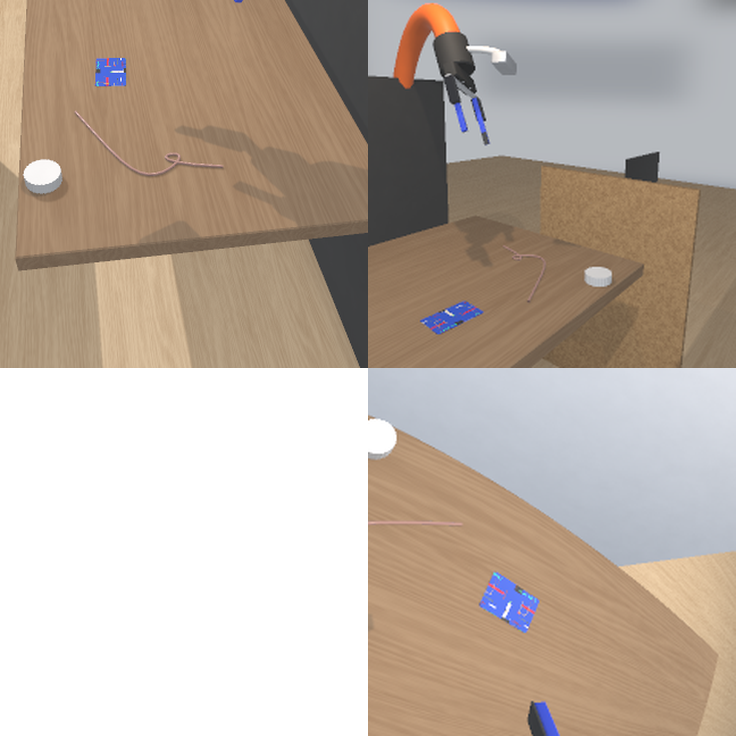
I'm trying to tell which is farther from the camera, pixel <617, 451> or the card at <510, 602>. Pixel <617, 451>.
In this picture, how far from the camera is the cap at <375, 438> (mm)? 362 millimeters.
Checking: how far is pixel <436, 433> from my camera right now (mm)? 917 millimeters.
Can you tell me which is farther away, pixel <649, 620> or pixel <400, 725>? Pixel <649, 620>.
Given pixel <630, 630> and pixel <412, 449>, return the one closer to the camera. Pixel <412, 449>.
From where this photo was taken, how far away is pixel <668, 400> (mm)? 637 millimeters.
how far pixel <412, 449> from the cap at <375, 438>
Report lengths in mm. 58 millimeters.
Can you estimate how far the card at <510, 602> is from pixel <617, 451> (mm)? 535 millimeters.
